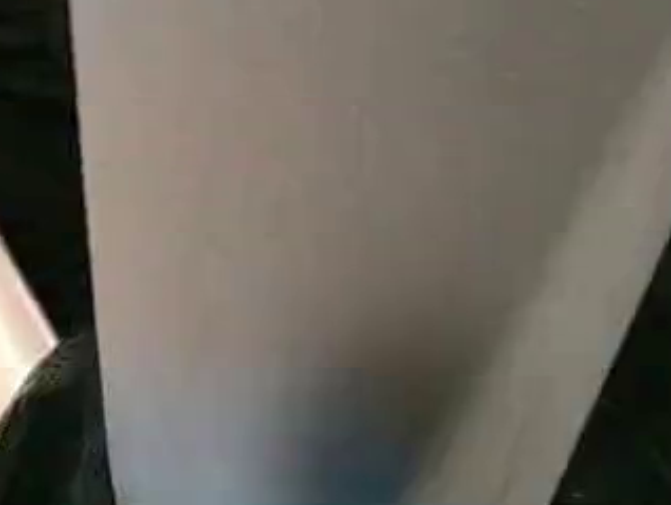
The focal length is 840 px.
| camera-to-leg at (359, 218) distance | 4.9cm |
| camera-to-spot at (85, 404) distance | 7.5cm |
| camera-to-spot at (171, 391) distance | 5.9cm |
